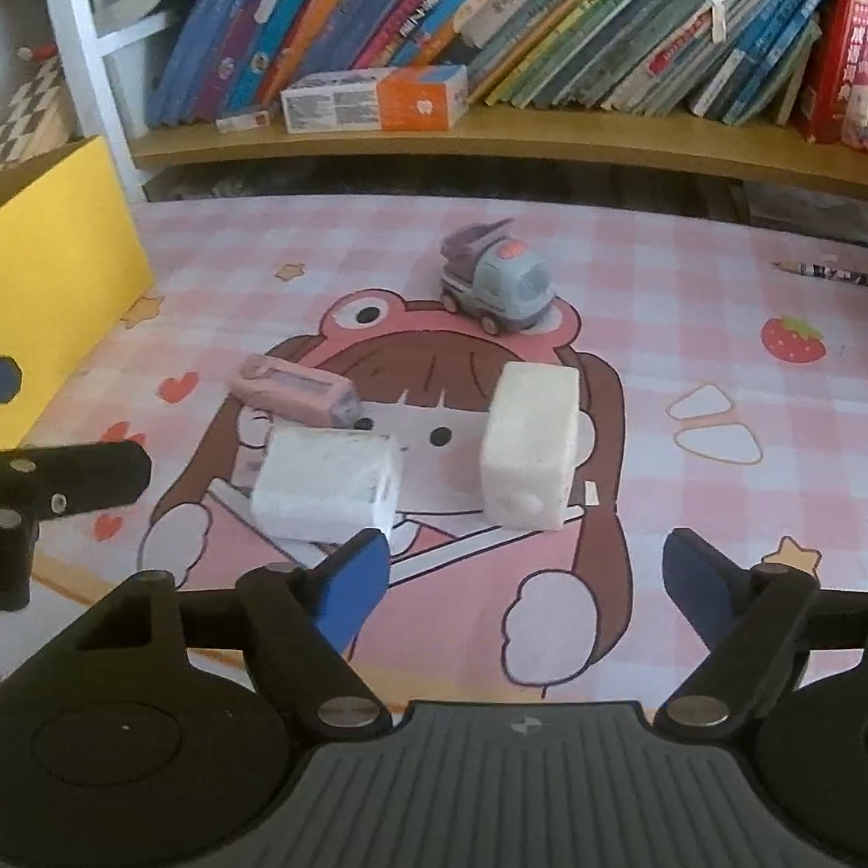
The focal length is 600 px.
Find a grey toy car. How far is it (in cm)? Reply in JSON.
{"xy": [498, 286], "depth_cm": 28.7}
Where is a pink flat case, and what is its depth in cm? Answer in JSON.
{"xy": [295, 389], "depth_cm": 26.2}
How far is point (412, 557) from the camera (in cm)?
21.7
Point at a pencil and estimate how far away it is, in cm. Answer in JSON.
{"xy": [845, 278], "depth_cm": 33.9}
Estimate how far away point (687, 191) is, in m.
0.541
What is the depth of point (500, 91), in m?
0.440
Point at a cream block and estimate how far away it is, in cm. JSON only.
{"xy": [530, 445], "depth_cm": 20.3}
